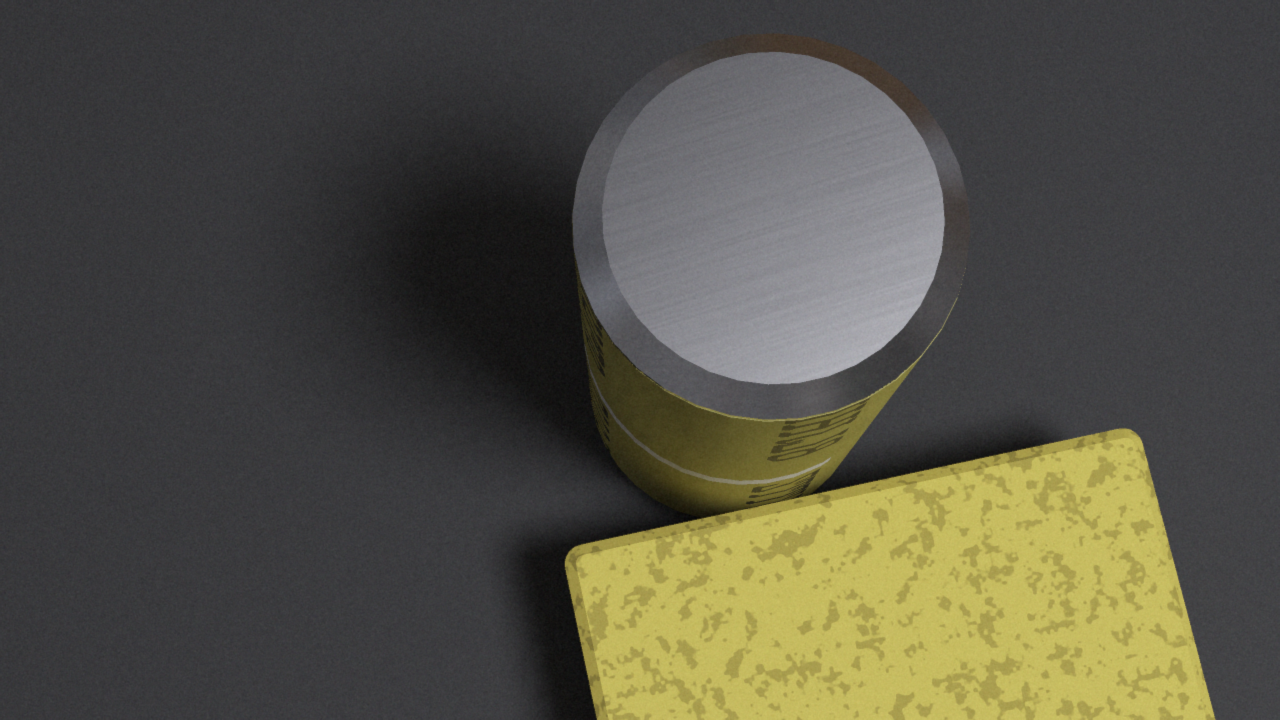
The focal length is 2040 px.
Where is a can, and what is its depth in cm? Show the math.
Position in the image: (760, 265)
Edge pixels: (578, 293), (968, 247)
Apparent size = sqrt((968 - 578)^2 + (293 - 247)^2) = 393 px
Physical size ≈ 5.2 cm
Depth = focal length * physical size / apparent size = 2040 * 5.2 / 393 = 27.0 cm
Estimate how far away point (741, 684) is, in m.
0.354
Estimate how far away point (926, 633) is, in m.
0.356
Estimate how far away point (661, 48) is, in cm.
41.3
